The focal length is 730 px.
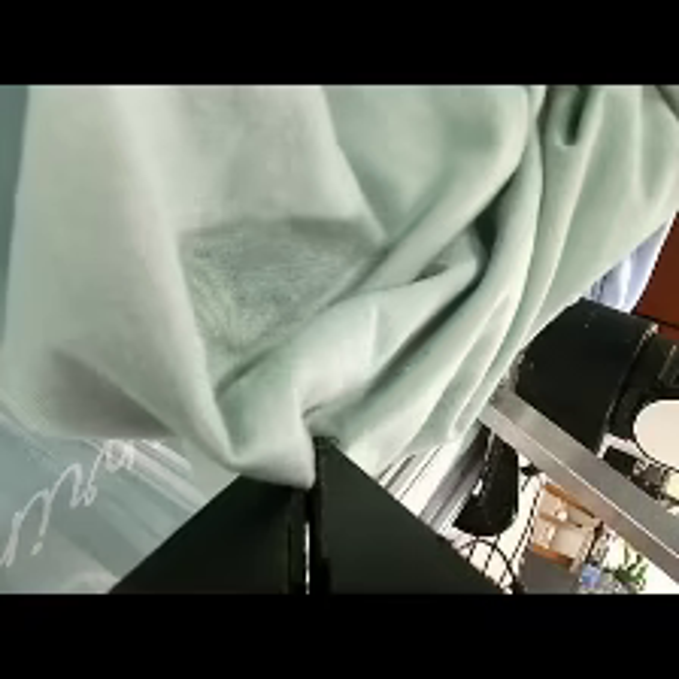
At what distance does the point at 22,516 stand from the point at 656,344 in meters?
0.461

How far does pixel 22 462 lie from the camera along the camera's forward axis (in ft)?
0.606

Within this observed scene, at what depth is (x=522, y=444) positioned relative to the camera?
0.482 m

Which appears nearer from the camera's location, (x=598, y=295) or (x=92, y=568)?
(x=92, y=568)

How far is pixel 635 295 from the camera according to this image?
2.187 feet

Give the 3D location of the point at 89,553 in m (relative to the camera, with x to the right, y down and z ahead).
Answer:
(-0.069, 0.062, 0.222)

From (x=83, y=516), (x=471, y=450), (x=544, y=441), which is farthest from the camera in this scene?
(x=471, y=450)

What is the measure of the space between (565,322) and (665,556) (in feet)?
0.656

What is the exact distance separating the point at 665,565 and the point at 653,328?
0.195m

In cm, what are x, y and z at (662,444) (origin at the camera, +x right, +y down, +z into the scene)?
(24.3, 6.5, 51.1)

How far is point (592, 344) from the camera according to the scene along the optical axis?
20.86 inches

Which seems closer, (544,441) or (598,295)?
(544,441)

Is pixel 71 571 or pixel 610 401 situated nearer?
pixel 71 571

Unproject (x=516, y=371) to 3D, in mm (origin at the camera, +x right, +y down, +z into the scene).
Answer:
(151, 15, 550)

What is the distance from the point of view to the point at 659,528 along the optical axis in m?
0.414

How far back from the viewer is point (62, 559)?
21.2 cm

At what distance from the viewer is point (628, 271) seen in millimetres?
637

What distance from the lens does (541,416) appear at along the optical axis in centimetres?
50.2

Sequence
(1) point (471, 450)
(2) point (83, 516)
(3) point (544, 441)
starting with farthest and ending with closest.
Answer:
(1) point (471, 450) → (3) point (544, 441) → (2) point (83, 516)

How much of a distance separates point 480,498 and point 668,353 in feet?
0.604

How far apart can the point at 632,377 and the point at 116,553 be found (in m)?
0.405

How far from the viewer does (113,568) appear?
23.5cm

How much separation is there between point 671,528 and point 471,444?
18.4cm
